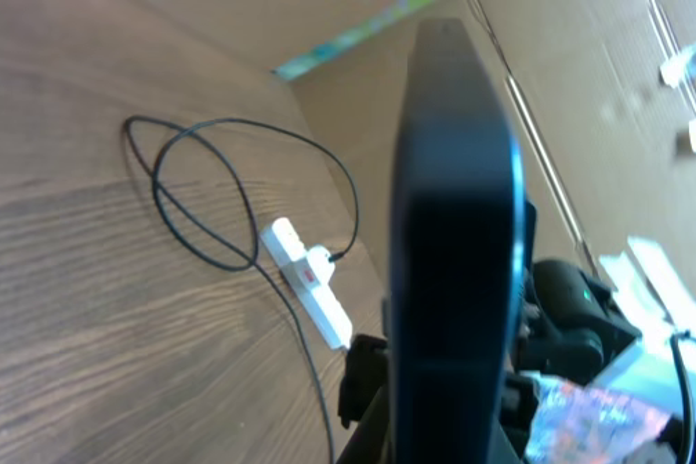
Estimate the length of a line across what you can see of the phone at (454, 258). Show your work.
Physical size ≈ 1.3 cm
Edges: (390, 257), (522, 260)
Size in pixels = √((522 − 390)² + (260 − 257)²) = 132 px
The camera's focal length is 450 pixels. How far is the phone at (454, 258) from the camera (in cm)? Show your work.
Depth = focal length × physical size ÷ size in pixels = 450 × 1.3 ÷ 132 = 4.4 cm
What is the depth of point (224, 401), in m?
0.423
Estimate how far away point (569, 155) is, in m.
0.942
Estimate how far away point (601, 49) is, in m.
0.906
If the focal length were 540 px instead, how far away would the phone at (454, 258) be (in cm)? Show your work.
Depth = focal length × physical size ÷ size in pixels = 540 × 1.3 ÷ 132 = 5.3 cm
